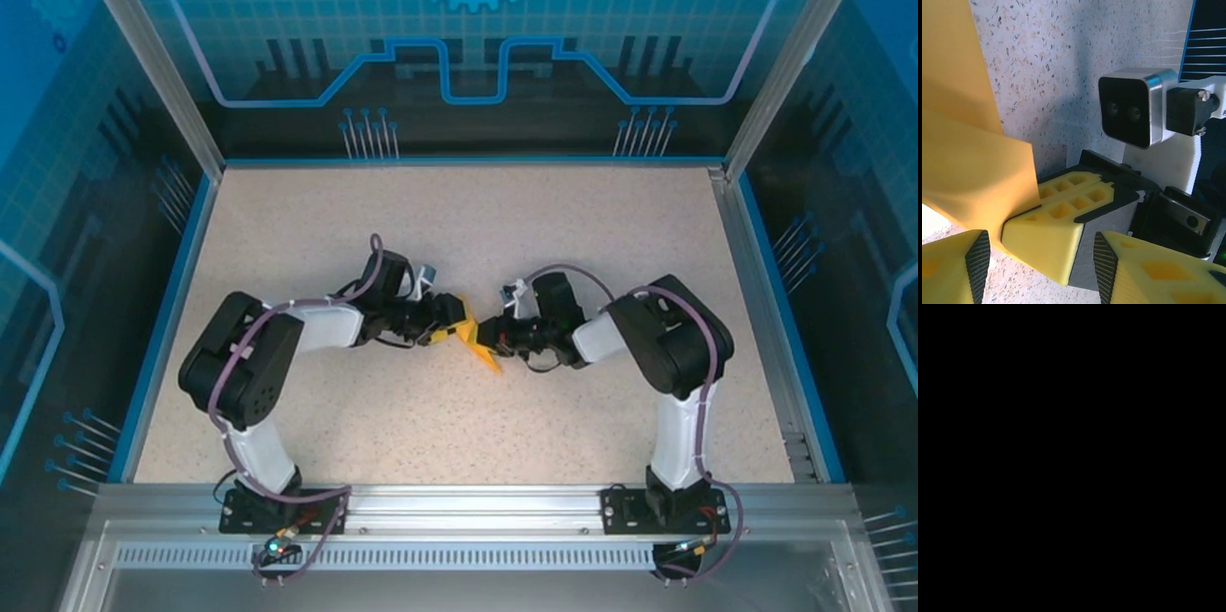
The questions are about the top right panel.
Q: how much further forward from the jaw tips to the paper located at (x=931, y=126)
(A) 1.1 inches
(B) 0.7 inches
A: B
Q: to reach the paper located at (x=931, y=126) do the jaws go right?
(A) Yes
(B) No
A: B
